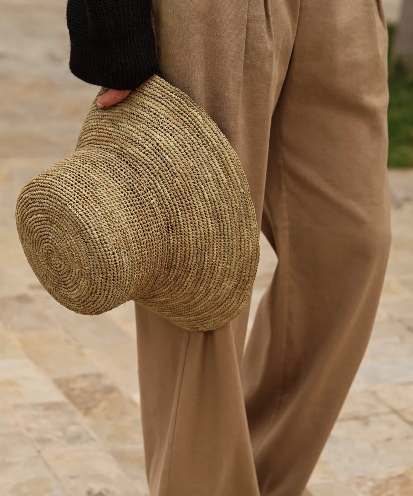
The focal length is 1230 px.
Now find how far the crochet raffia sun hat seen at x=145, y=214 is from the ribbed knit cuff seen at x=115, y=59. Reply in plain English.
Close to 0.19 metres.
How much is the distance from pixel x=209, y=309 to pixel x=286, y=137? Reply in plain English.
That's roughly 0.28 metres.
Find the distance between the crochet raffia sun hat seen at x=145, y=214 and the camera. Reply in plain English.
About 1.52 metres from the camera.
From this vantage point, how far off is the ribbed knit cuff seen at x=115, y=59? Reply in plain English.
Maybe 1.52 metres.
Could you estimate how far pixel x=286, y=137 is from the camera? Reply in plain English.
1.73 metres from the camera.
